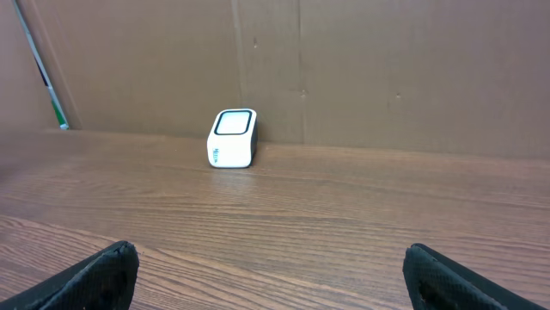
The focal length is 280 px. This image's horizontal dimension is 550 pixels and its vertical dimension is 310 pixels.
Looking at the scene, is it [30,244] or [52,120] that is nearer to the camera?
[30,244]

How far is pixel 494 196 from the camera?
0.42 metres

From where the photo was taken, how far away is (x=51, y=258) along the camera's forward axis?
36.8cm

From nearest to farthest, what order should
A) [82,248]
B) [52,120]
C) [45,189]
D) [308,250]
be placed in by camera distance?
1. [308,250]
2. [82,248]
3. [45,189]
4. [52,120]

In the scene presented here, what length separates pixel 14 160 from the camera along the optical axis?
0.70m

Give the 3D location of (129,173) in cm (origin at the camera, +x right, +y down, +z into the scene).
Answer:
(-30.3, 4.1, 58.7)

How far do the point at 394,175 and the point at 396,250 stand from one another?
0.630 feet

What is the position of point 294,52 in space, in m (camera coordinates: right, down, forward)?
(0.046, -0.211, 0.584)

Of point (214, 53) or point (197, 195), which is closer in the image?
point (197, 195)

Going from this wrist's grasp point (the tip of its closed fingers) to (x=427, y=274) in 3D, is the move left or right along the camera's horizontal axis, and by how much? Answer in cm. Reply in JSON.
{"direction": "right", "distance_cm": 4.6}

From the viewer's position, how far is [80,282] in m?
0.07

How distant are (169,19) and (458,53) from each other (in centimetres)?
61.0

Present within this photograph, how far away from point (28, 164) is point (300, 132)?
0.66m

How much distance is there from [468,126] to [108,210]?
671 millimetres

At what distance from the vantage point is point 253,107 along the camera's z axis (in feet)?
2.20

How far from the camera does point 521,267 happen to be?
0.30 m

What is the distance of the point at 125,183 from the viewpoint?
54.4 cm

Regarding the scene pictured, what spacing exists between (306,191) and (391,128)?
0.817ft

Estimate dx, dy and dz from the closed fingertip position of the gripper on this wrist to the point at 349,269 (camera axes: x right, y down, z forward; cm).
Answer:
(8.8, 9.8, 22.4)

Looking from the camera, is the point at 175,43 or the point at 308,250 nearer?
the point at 308,250

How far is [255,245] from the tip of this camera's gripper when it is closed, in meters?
0.28

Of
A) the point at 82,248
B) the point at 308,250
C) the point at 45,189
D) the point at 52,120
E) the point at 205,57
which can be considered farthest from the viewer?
the point at 52,120

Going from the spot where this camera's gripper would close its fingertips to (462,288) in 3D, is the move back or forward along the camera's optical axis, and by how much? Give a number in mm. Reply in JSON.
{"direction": "back", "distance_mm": 28}

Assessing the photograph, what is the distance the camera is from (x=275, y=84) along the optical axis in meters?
0.63

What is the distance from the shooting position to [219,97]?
2.278ft

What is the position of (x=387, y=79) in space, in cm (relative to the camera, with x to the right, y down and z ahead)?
(22.5, -14.6, 54.6)

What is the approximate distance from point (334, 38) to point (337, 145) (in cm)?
22.9
